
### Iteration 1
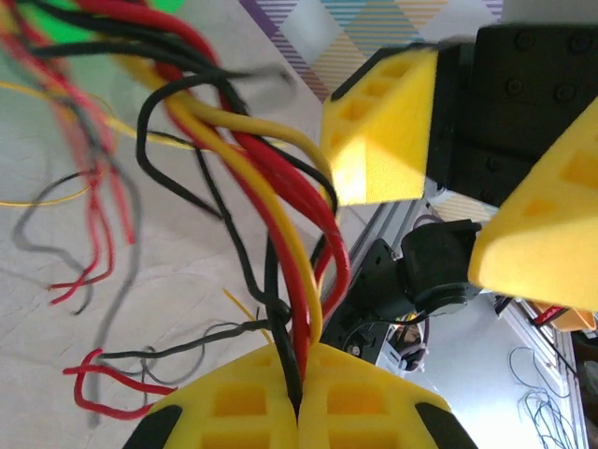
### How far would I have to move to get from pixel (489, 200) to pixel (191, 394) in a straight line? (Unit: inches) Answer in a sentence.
In the real scene, pixel (489, 200) and pixel (191, 394) are separated by 5.4 inches, point to point.

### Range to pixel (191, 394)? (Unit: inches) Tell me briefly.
Pixel (191, 394) appears at a camera distance of 2.7 inches.

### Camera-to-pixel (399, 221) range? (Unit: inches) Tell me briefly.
Looking through the camera, pixel (399, 221) is about 23.6 inches away.


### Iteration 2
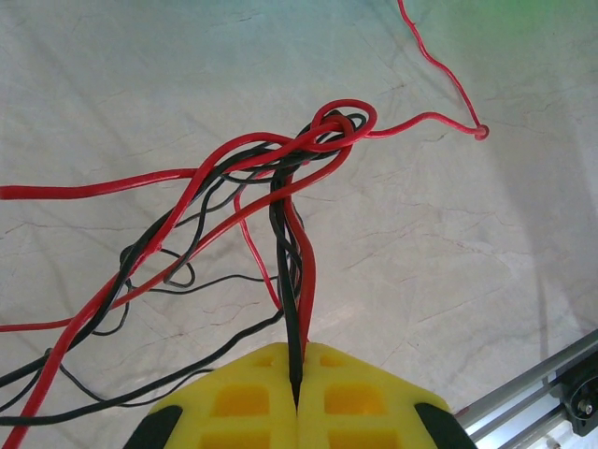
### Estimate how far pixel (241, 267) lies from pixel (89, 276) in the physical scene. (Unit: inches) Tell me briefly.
Pixel (89, 276) and pixel (241, 267) sit about 3.4 inches from each other.

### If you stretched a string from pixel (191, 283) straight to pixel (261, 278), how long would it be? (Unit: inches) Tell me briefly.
The distance separating pixel (191, 283) and pixel (261, 278) is roughly 1.8 inches.

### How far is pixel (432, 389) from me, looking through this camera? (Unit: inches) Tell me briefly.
The depth of pixel (432, 389) is 12.0 inches.


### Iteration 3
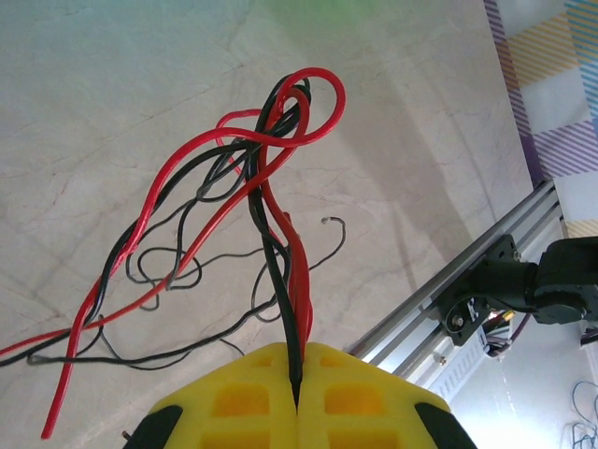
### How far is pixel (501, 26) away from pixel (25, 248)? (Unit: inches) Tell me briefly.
The 3D distance between pixel (501, 26) and pixel (25, 248) comes to 29.8 inches.

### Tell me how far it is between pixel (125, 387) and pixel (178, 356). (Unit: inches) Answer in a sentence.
In the real scene, pixel (125, 387) and pixel (178, 356) are separated by 1.5 inches, point to point.

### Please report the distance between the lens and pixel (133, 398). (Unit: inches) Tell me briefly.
Pixel (133, 398) is at a depth of 9.7 inches.


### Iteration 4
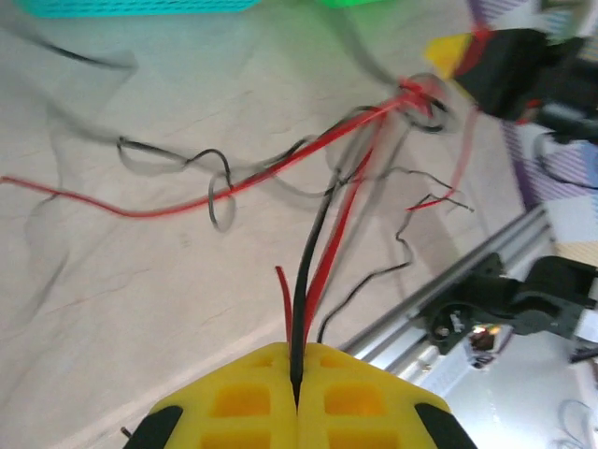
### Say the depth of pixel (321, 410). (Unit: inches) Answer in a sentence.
Seen from the camera, pixel (321, 410) lies at a depth of 2.5 inches.

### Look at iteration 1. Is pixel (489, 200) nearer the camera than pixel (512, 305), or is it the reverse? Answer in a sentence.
Of pixel (512, 305) and pixel (489, 200), the one nearer the lens is pixel (489, 200).

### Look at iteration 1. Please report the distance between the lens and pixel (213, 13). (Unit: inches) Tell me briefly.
The distance between the lens and pixel (213, 13) is 20.8 inches.


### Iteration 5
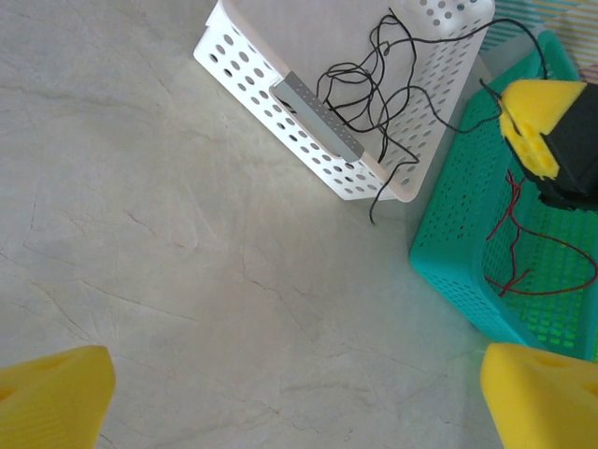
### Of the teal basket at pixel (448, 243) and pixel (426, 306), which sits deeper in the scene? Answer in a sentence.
Depth comparison of the teal basket at pixel (448, 243) and pixel (426, 306): the farther is pixel (426, 306).

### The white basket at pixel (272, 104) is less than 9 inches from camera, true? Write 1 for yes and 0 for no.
0

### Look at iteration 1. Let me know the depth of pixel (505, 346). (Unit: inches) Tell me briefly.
By my estimate, pixel (505, 346) is 25.0 inches from the camera.

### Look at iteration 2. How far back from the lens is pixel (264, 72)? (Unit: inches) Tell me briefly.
Along the camera's viewing axis, pixel (264, 72) is 9.3 inches out.

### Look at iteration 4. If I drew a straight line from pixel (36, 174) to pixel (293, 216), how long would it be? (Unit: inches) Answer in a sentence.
A string stretched from pixel (36, 174) to pixel (293, 216) would measure 8.6 inches.

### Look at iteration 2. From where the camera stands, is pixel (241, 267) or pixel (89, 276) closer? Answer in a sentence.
Between pixel (241, 267) and pixel (89, 276), the one closer to the camera is pixel (89, 276).

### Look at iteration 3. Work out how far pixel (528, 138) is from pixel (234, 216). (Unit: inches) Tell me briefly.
Going straight from pixel (528, 138) to pixel (234, 216) covers 24.7 inches.

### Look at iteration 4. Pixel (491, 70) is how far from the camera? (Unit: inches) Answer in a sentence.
From where the picture was taken, pixel (491, 70) is about 11.1 inches away.

